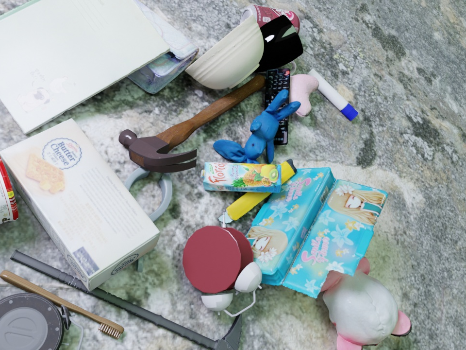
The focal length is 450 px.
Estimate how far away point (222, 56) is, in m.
0.736
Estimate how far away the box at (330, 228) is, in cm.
68.4
